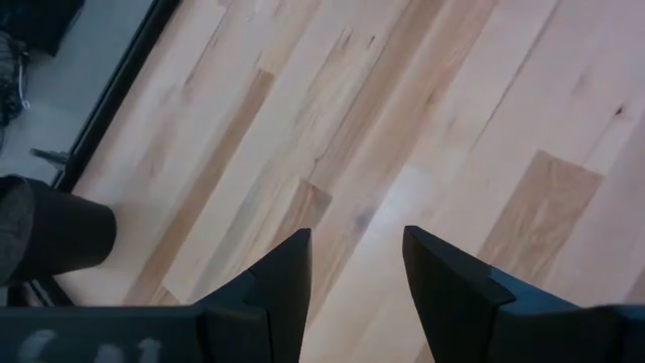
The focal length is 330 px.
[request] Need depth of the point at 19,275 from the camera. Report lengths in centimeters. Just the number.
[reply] 32.8
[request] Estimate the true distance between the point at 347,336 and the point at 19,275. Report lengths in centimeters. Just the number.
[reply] 33.5
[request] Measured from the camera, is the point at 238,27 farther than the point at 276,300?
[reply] yes
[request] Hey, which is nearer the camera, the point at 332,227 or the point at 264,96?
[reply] point at 332,227
